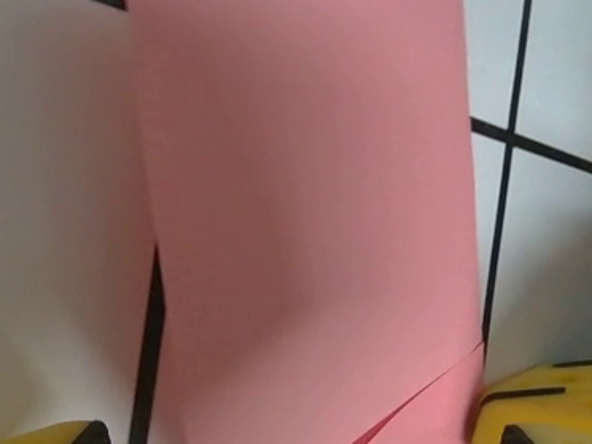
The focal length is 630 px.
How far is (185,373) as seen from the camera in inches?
4.64

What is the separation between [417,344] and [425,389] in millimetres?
13

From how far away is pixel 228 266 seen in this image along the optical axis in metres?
0.122

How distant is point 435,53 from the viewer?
0.153 meters

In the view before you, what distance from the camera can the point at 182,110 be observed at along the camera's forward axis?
0.374 ft

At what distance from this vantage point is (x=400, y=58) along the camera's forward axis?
146mm

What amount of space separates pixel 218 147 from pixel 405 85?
0.171ft

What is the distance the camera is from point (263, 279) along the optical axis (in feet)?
0.417

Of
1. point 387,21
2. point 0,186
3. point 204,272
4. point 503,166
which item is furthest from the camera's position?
point 503,166

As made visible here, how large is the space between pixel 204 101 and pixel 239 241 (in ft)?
0.091

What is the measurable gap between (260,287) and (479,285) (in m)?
0.073

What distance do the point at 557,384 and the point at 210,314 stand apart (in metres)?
0.105

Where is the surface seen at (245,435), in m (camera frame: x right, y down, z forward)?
(-0.010, 0.043, 0.127)

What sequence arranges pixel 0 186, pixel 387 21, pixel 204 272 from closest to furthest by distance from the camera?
pixel 0 186 → pixel 204 272 → pixel 387 21

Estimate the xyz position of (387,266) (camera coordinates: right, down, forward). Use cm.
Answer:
(2.1, 1.0, 14.8)

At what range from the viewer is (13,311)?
3.88 inches

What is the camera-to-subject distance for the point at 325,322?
13.7 cm

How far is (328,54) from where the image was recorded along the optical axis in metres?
0.133

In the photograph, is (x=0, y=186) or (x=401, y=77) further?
(x=401, y=77)

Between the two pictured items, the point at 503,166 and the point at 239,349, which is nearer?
the point at 239,349

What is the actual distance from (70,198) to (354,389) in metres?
0.077

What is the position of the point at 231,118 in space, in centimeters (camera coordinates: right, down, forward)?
(-1.2, -2.0, 12.1)
